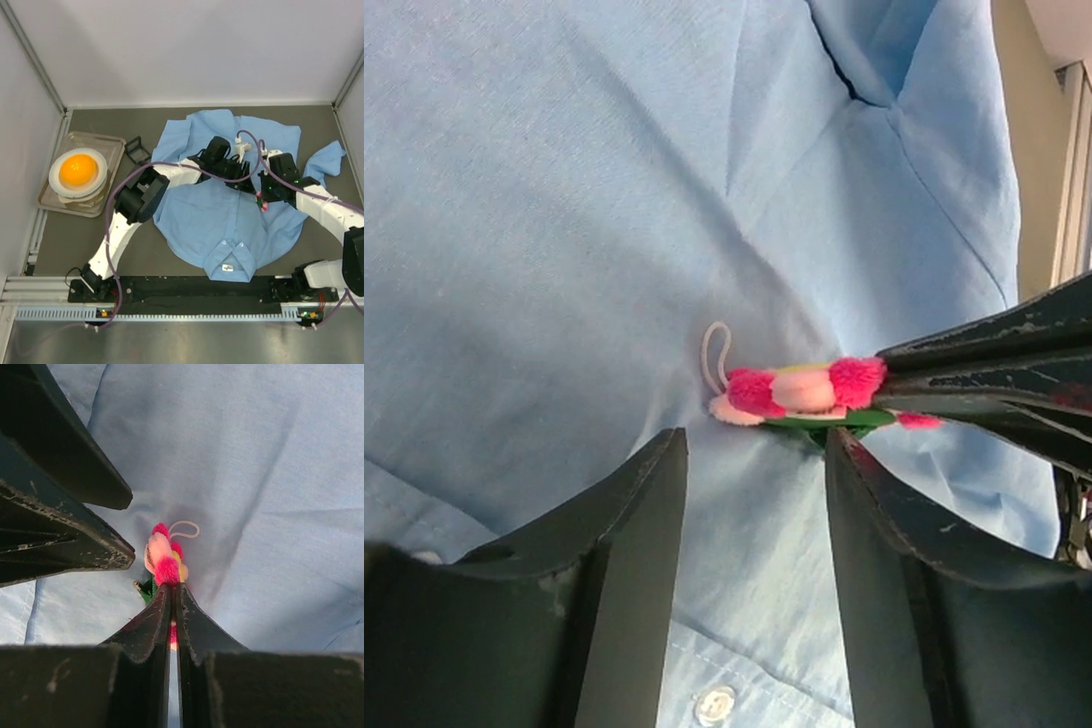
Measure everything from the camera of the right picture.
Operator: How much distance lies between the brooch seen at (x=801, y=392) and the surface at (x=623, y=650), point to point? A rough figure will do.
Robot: 83 mm.
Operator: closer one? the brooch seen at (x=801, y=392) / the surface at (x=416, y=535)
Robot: The surface at (x=416, y=535).
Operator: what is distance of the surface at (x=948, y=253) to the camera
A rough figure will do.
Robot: 218 mm.
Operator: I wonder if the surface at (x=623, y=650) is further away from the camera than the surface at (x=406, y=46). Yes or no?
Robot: No.
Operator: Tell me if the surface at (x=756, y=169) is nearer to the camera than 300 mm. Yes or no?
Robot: Yes.
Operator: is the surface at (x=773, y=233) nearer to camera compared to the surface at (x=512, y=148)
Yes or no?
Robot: No.
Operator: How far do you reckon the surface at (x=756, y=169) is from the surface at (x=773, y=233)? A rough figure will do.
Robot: 22 mm.
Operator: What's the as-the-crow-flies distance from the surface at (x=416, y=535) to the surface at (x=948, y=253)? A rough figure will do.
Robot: 190 mm.
